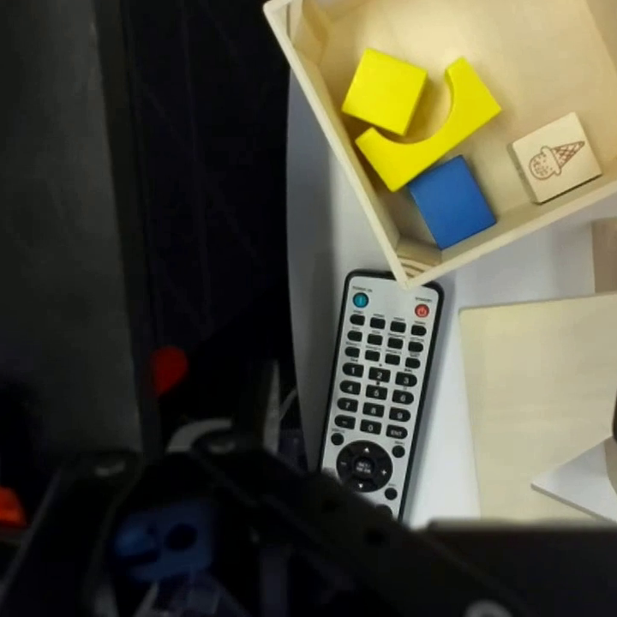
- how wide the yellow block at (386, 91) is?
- 1.3 inches.
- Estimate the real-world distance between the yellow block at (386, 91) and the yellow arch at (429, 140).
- 1.2 inches.
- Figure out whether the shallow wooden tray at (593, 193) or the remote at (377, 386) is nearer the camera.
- The shallow wooden tray.
